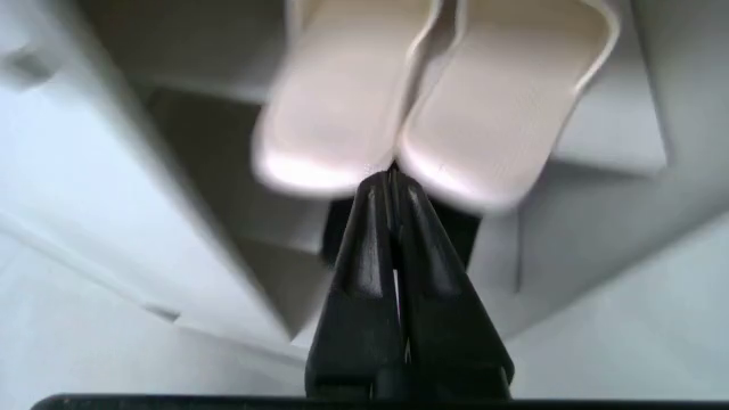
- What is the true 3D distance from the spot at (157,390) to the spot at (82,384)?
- 13.7 centimetres.
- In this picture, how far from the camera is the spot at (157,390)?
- 65.4 centimetres.
